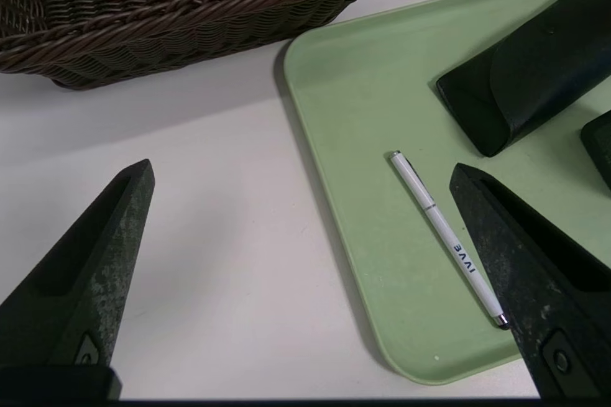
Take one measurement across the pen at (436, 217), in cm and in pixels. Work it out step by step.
Physical size ≈ 13.9 cm
Opposite edges: (394, 151), (507, 328)
Apparent size = √((507 - 394)² + (328 - 151)²) = 210 px
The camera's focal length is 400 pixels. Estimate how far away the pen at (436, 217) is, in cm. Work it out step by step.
Depth = focal length · physical size / apparent size = 400 · 13.9 / 210 = 26.5 cm
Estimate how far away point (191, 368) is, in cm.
26.0
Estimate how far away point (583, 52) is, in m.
0.281
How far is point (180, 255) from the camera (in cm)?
28.1
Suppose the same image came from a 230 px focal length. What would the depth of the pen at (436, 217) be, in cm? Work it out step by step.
Depth = focal length · physical size / apparent size = 230 · 13.9 / 210 = 15.2 cm
